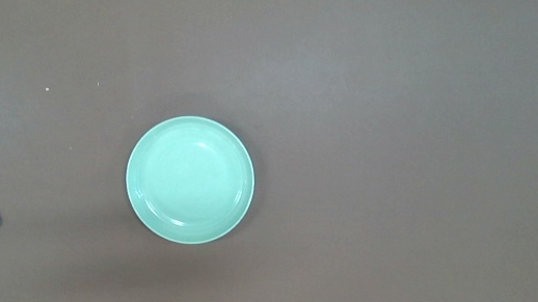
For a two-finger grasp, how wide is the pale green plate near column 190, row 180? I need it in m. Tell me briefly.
Best guess: 0.199 m.
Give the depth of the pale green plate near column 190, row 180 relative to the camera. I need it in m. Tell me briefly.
It's 0.641 m away.
